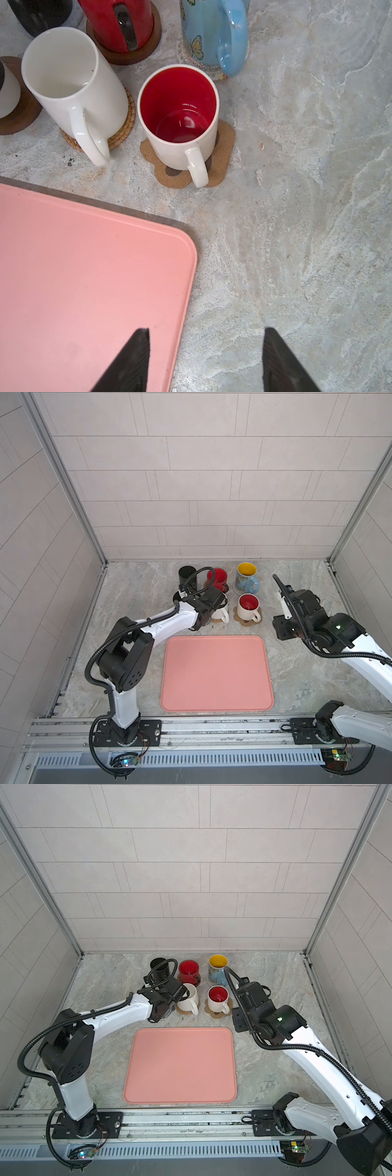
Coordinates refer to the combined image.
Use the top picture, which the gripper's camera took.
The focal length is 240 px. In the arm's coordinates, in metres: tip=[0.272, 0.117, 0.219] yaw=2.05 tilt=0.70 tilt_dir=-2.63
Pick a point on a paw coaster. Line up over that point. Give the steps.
Paw coaster: at (222, 149)
Going straight down, the gripper lands at: (202, 291)
Gap right in the image ≈ 0.029 m
Gap up in the image ≈ 0.170 m
Image right, in the arm's axes = (cos(yaw), sin(yaw)) = (cos(2.05), sin(2.05)) = (-0.461, 0.887)
Image up, in the arm's axes = (-sin(yaw), cos(yaw)) = (-0.887, -0.461)
Move = gap right × image right + gap up × image up = 0.029 × (-0.461, 0.887) + 0.170 × (-0.887, -0.461) = (-0.164, -0.053) m
Target = tip + move = (0.272, 0.117) + (-0.164, -0.053) = (0.108, 0.064) m
Distance to move = √((-0.164)² + (-0.053)²) = 0.172 m
Already lined up (within 0.02 m)? 0.172 ≥ 0.02, so no
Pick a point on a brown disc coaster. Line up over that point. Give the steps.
Brown disc coaster: at (18, 111)
Going straight down, the gripper lands at: (202, 291)
Gap right in the image ≈ -0.251 m
Gap up in the image ≈ 0.224 m
Image right, in the arm's axes = (cos(yaw), sin(yaw)) = (cos(2.05), sin(2.05)) = (-0.461, 0.887)
Image up, in the arm's axes = (-sin(yaw), cos(yaw)) = (-0.887, -0.461)
Move = gap right × image right + gap up × image up = -0.251 × (-0.461, 0.887) + 0.224 × (-0.887, -0.461) = (-0.083, -0.326) m
Target = tip + move = (0.272, 0.117) + (-0.083, -0.326) = (0.189, -0.209) m
Distance to move = √((-0.083)² + (-0.326)²) = 0.336 m
Already lined up (within 0.02 m)? 0.336 ≥ 0.02, so no
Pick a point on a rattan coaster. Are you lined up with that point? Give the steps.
Rattan coaster: at (118, 138)
Going straight down, the gripper lands at: (202, 291)
Gap right in the image ≈ -0.114 m
Gap up in the image ≈ 0.189 m
Image right, in the arm's axes = (cos(yaw), sin(yaw)) = (cos(2.05), sin(2.05)) = (-0.461, 0.887)
Image up, in the arm's axes = (-sin(yaw), cos(yaw)) = (-0.887, -0.461)
Move = gap right × image right + gap up × image up = -0.114 × (-0.461, 0.887) + 0.189 × (-0.887, -0.461) = (-0.115, -0.188) m
Target = tip + move = (0.272, 0.117) + (-0.115, -0.188) = (0.157, -0.071) m
Distance to move = √((-0.115)² + (-0.188)²) = 0.220 m
Lined up (within 0.02 m)? 0.220 ≥ 0.02, so no
